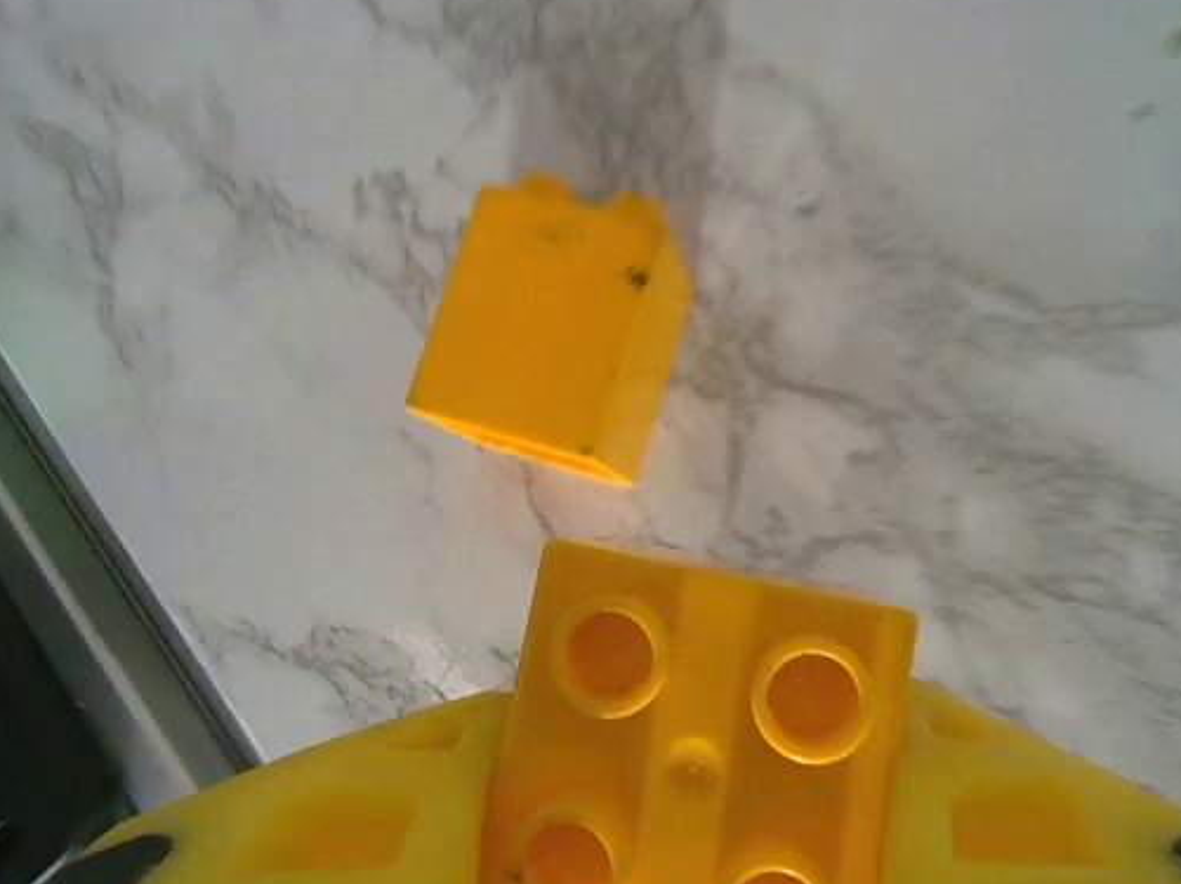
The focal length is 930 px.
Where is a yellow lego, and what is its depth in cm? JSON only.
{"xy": [698, 755], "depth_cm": 7.0}
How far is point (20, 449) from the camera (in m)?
0.187
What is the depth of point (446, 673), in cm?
16.2
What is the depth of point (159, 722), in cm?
17.0
